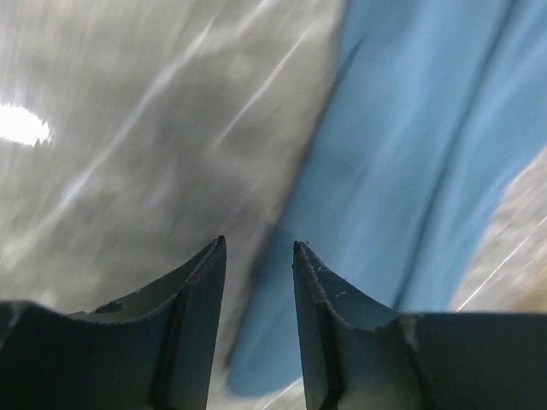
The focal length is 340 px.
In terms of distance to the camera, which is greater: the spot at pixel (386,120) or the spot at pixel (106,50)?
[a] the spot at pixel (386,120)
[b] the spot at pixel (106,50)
[a]
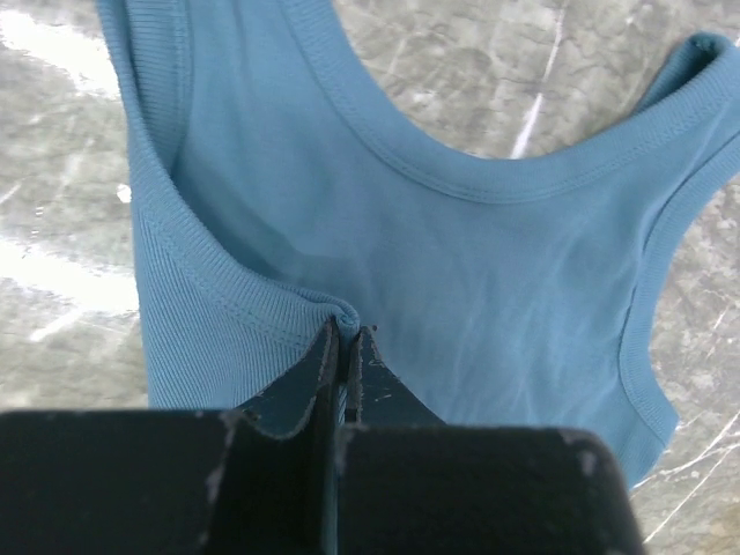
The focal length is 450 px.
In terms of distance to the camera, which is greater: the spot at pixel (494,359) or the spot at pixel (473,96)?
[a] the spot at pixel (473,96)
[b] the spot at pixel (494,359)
[b]
